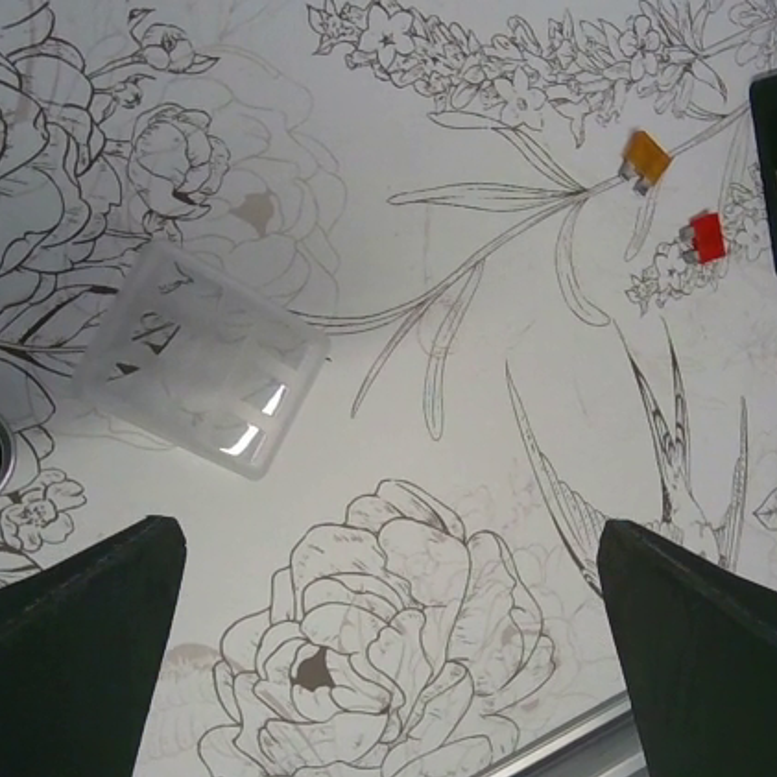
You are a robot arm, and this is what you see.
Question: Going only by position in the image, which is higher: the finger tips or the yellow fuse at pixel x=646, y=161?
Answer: the yellow fuse at pixel x=646, y=161

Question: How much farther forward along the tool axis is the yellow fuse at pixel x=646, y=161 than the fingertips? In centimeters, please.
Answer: 18.4

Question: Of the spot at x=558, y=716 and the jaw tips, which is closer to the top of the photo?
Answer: the jaw tips

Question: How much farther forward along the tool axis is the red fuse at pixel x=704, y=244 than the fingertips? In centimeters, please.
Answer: 17.5

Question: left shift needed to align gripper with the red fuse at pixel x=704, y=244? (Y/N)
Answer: N

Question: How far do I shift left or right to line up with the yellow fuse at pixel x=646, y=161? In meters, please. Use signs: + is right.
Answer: 0.105

